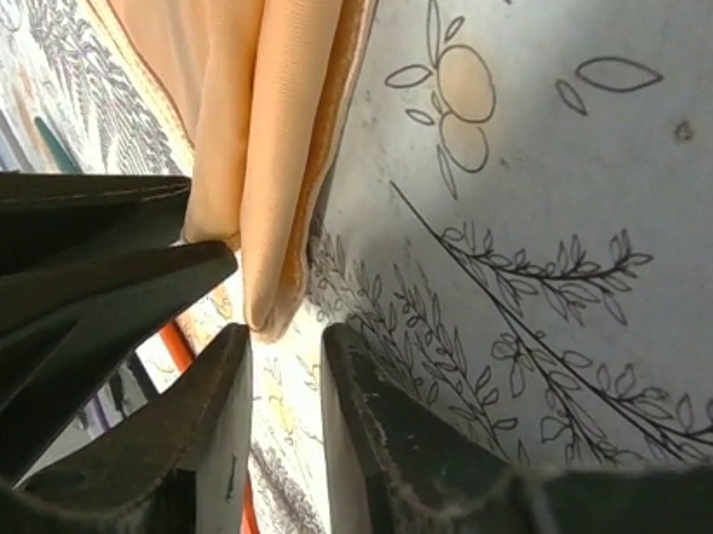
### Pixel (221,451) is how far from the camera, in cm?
About 9.5 centimetres from the camera.

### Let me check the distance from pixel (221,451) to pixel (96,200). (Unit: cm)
Roughly 6.8 centimetres.

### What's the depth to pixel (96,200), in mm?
142 millimetres from the camera.

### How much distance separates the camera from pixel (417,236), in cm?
Around 11.3 centimetres.

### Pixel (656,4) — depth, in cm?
Roughly 6.7 centimetres.

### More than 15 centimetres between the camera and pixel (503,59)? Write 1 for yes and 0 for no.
0

